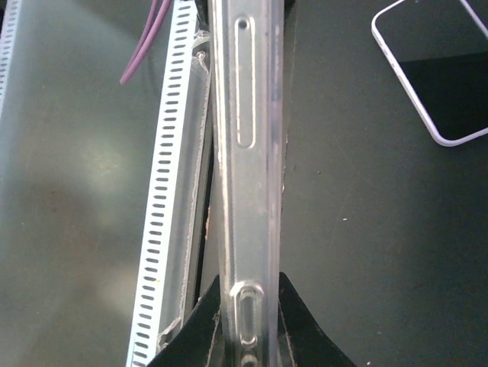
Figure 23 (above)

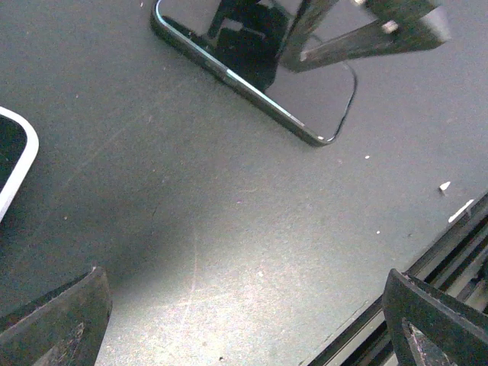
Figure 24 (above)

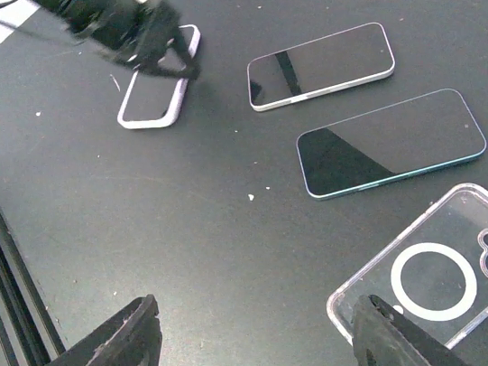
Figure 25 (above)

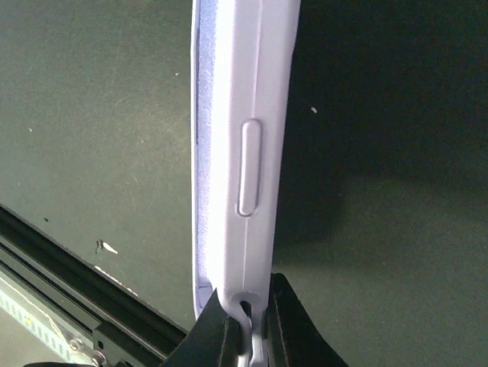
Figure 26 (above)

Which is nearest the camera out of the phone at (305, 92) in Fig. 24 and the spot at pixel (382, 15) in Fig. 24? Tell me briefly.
The spot at pixel (382, 15) in Fig. 24.
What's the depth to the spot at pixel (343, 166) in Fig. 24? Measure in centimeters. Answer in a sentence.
The camera is 23.2 cm from the spot at pixel (343, 166) in Fig. 24.
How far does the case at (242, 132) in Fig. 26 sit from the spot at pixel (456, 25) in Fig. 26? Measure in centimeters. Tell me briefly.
Best guess: 7.9 cm.
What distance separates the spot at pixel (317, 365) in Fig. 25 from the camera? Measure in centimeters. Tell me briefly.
About 25.7 cm.
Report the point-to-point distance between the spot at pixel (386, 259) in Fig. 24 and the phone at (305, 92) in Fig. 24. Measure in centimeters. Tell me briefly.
~14.6 cm
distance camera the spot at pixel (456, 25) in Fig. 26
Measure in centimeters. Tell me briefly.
Depth: 8.9 cm.
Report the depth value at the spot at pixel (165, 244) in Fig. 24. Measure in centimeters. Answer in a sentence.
It's 17.1 cm away.
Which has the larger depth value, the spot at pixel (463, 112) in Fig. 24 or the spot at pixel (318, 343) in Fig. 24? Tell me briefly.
The spot at pixel (463, 112) in Fig. 24.
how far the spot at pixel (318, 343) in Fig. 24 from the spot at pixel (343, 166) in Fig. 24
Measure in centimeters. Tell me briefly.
Around 12.7 cm.
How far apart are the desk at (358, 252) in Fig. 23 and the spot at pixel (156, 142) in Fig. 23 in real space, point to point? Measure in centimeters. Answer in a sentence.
It comes to 27.3 cm.
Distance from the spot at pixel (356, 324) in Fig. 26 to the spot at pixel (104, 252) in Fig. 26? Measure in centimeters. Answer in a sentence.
It's about 17.4 cm.
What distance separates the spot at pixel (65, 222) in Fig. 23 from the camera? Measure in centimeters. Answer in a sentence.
It's roughly 42.6 cm from the lens.
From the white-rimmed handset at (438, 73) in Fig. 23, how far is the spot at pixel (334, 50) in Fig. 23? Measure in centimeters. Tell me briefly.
Close to 10.3 cm.
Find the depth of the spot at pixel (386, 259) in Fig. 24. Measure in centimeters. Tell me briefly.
About 23.5 cm from the camera.
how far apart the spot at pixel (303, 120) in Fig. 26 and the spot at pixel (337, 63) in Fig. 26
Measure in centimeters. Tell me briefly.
About 2.4 cm apart.
